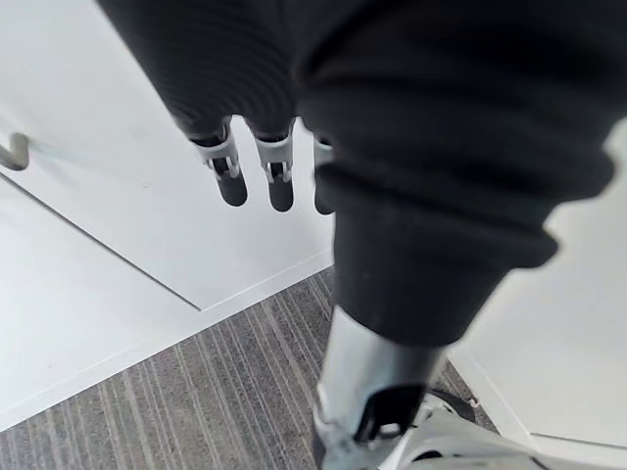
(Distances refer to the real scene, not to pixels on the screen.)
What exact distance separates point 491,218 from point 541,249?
0.02 m

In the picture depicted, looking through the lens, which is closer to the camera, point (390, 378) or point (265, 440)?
point (390, 378)

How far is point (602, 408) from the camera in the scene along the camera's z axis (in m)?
0.26

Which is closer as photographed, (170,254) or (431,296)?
(431,296)

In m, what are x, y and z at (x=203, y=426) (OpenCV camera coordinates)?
(-0.235, 0.361, 0.580)

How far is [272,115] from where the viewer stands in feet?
0.33

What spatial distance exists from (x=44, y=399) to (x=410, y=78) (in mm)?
835

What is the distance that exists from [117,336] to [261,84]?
575mm

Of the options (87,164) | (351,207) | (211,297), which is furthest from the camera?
(211,297)

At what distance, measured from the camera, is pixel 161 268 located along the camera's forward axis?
0.41 meters

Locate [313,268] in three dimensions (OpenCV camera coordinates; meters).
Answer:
(-0.019, 0.058, 0.657)

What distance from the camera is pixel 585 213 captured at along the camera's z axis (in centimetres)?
18.3

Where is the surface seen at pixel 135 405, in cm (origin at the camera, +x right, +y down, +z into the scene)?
(-38.1, 33.3, 60.0)

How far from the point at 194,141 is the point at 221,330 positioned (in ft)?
1.95

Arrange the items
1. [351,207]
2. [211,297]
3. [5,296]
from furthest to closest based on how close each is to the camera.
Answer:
[211,297], [5,296], [351,207]

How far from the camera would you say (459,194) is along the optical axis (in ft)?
0.17

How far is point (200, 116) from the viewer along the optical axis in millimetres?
102

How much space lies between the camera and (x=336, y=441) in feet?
0.23

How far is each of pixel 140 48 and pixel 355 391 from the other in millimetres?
94

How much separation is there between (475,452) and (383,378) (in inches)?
6.17

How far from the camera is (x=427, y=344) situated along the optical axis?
6.4cm

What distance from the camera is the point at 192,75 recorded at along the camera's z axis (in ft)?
0.26

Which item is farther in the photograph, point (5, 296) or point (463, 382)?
point (463, 382)
